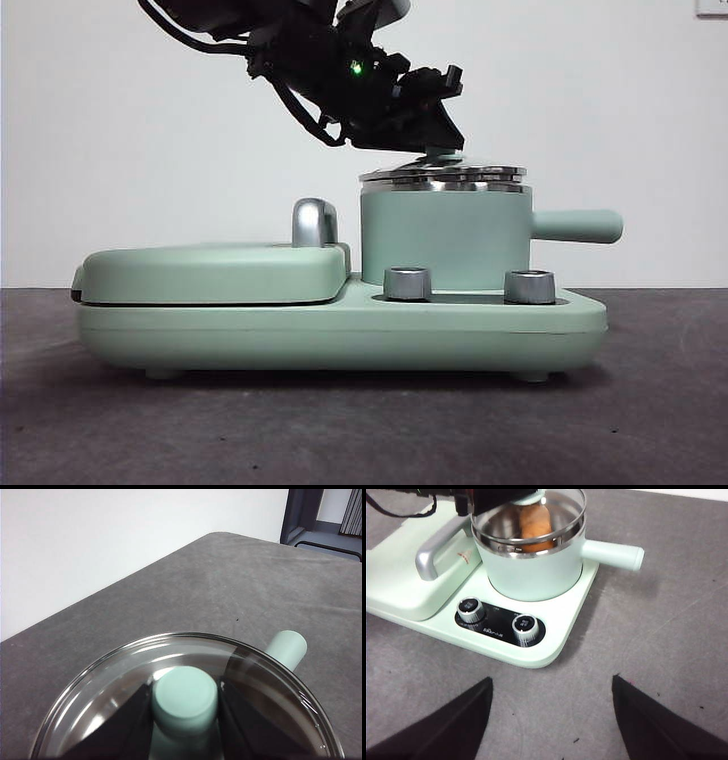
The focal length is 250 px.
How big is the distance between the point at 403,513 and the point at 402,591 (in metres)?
0.412

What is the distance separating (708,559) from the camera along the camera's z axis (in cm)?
48.7

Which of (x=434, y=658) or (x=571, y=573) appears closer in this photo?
(x=571, y=573)

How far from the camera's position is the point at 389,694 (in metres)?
0.359

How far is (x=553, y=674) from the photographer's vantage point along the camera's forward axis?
36.3 cm

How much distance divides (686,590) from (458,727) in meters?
0.455

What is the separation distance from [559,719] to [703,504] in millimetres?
603

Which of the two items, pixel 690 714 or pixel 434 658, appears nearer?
pixel 690 714

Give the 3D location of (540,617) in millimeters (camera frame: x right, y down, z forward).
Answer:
(-15, -8, 356)

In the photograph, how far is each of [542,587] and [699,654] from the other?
9.66 inches

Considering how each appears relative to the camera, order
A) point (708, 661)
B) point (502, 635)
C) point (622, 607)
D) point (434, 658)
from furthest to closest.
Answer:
1. point (622, 607)
2. point (434, 658)
3. point (708, 661)
4. point (502, 635)

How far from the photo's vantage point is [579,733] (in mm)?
315

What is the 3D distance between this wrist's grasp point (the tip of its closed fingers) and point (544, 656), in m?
0.199

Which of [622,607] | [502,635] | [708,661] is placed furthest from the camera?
[622,607]

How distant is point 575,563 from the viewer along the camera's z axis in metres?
0.358

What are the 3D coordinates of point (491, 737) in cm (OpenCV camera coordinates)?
(-7.5, 14.2, 31.8)

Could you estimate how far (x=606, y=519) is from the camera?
0.585m

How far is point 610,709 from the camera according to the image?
1.083 feet

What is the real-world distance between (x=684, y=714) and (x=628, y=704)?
27.4 centimetres

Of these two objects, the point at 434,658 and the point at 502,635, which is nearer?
the point at 502,635

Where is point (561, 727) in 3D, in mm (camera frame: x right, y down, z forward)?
(12, 131, 320)

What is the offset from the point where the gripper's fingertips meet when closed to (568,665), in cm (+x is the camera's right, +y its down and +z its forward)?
(2.3, 3.1, 24.8)

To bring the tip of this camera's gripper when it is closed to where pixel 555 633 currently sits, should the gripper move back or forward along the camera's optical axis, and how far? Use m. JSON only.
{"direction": "forward", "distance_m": 0.216}

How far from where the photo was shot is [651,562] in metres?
0.491

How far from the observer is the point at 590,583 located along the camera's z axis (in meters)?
0.408

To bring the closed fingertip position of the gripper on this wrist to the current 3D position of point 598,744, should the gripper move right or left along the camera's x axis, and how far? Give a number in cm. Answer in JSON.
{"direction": "right", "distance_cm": 5.5}

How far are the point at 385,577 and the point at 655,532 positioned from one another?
1.673 ft
